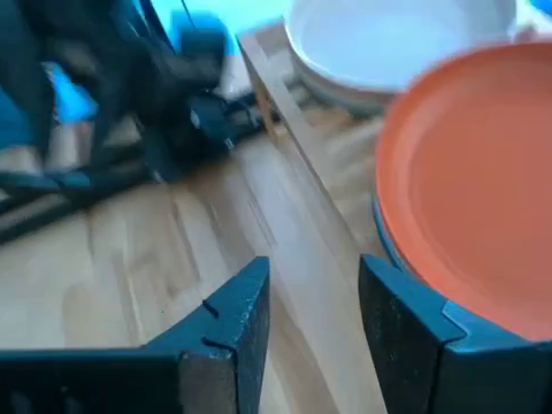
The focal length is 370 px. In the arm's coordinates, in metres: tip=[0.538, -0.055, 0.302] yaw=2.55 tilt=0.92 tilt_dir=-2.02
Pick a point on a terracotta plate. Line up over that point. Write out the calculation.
Terracotta plate: pixel (514, 183)
Where the gripper would land: (348, 386)
Offset right in the picture ≈ 0.114 m
Offset up in the picture ≈ 0.087 m
Picture right, in the arm's axes = (cos(yaw), sin(yaw)) = (cos(2.55), sin(2.55)) = (-0.830, 0.558)
Picture up, in the arm's axes = (-sin(yaw), cos(yaw)) = (-0.558, -0.830)
Move = offset right × picture right + offset up × picture up = 0.114 × (-0.830, 0.558) + 0.087 × (-0.558, -0.830) = (-0.143, -0.009) m
Goal = tip + move = (0.538, -0.055) + (-0.143, -0.009) = (0.395, -0.064) m
Distance to move = √((-0.143)² + (-0.009)²) = 0.143 m
Lined up before moving (within 0.02 m)? 0.143 ≥ 0.02, so no
